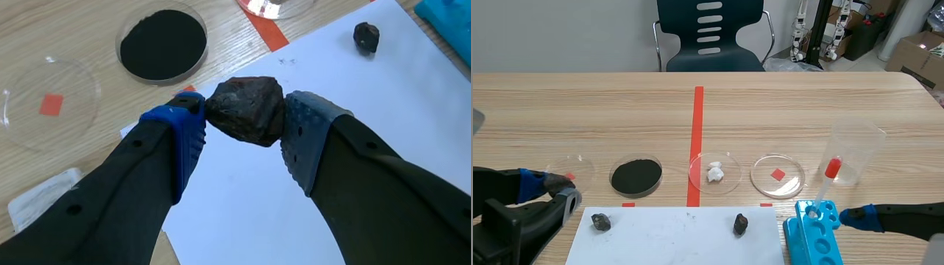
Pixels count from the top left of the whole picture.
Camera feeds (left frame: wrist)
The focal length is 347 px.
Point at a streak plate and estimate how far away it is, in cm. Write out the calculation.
Pixel: (40, 197)
Endpoints: (11, 219), (77, 168)
Size in pixels = sqrt((77 - 11)^2 + (219 - 168)^2) = 83 px
Physical size ≈ 6.3 cm
Distance from the camera = focal length * physical size / size in pixels = 347 * 6.3 / 83 = 26.3 cm
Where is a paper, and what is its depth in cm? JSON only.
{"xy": [237, 224], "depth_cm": 27.3}
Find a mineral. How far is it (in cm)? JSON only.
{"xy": [245, 108], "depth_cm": 13.5}
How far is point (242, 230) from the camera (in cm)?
27.1
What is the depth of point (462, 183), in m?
0.275
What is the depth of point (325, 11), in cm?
34.1
